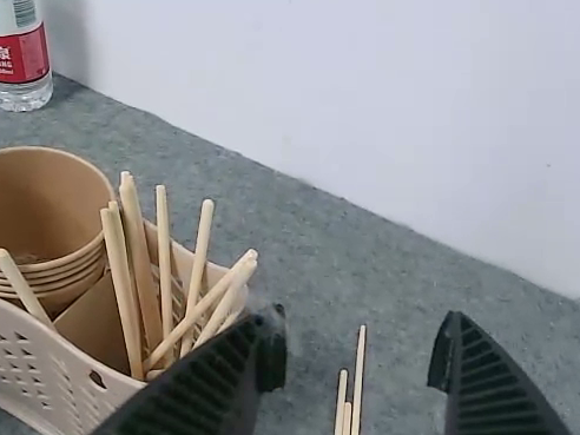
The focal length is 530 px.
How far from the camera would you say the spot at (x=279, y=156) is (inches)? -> ~22.2 inches.
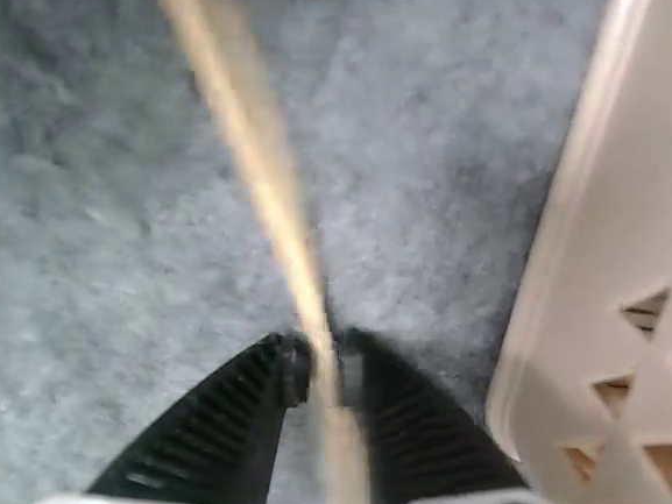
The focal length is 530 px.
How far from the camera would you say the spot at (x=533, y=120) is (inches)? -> ~4.8 inches.
